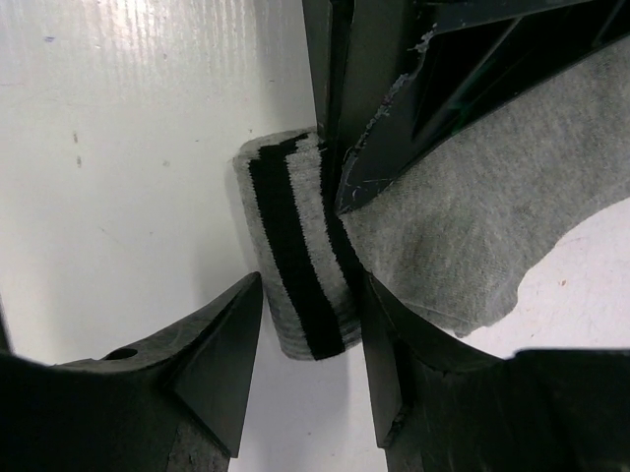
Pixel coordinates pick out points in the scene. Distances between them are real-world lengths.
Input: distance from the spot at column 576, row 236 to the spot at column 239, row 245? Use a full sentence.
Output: The distance from the spot at column 576, row 236 to the spot at column 239, row 245 is 0.152 m.
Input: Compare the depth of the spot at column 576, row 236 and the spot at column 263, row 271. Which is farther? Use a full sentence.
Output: Between the spot at column 263, row 271 and the spot at column 576, row 236, the one that lies farther from the camera is the spot at column 576, row 236.
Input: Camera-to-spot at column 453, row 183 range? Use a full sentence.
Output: The spot at column 453, row 183 lies at roughly 0.154 m from the camera.
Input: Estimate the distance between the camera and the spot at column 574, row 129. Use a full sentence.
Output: Measured from the camera, the spot at column 574, row 129 is 0.161 m away.
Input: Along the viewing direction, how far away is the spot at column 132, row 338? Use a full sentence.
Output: In camera coordinates, the spot at column 132, row 338 has a depth of 0.149 m.
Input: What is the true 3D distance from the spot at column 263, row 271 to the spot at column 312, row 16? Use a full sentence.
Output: Taking depth into account, the spot at column 263, row 271 and the spot at column 312, row 16 are 0.085 m apart.
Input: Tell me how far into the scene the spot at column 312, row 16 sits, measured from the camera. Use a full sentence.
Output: The estimated depth of the spot at column 312, row 16 from the camera is 0.108 m.
